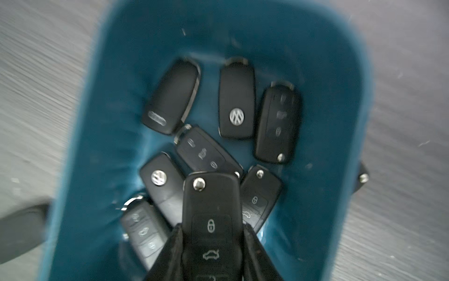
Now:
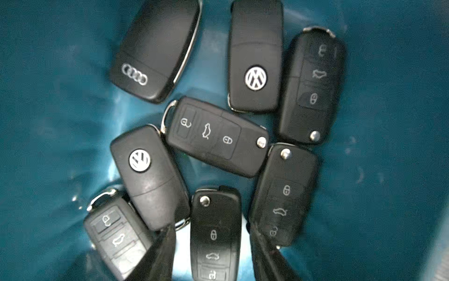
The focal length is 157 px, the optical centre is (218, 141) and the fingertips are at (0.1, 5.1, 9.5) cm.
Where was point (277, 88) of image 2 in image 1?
[252, 124]
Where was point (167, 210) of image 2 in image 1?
[177, 212]
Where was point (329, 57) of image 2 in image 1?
[288, 103]
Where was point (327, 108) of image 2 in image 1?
[288, 137]
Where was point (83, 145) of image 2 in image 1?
[121, 164]
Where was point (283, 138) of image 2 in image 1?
[258, 158]
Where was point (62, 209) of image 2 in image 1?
[105, 210]
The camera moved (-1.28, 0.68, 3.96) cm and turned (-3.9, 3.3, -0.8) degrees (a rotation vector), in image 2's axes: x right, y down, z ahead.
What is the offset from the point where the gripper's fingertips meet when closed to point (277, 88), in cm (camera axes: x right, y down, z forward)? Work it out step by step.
Same point in image 1: (252, 124)
Lens distortion: small
Without the rotation = (252, 124) rotated by (3.9, -3.3, 0.8) degrees = (243, 114)
Shift in x = 243 − 277 = -34 px
Pixels from centre = 243 − 218 = 25 px
Depth = (focal length × move right − pixels from centre × move ahead) ÷ shift = (157 × (-1.28) − 25 × 3.96) ÷ (-34) = (-200.96 − 99) ÷ (-34) = -299.96 ÷ (-34) = 8.8 cm
Right of the camera ≈ 3.3 cm
Down from the camera ≈ -2.8 cm
Offset = (right, down, depth) − fingertips = (3.3, -2.8, 8.8) − (0.1, 5.1, 9.5) = (3.2, -7.9, -0.7) cm
Between the fingers? no
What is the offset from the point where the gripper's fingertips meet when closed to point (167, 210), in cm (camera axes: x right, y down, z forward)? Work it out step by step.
Same point in image 1: (177, 212)
Lens distortion: small, but non-square pixels can throw off triangulation
Depth ≈ 9.2 cm
Right of the camera ≈ -3.0 cm
Down from the camera ≈ 3.8 cm
Offset = (right, down, depth) − fingertips = (-3.0, 3.8, 9.2) − (0.1, 5.1, 9.5) = (-3.1, -1.3, -0.3) cm
Between the fingers? maybe
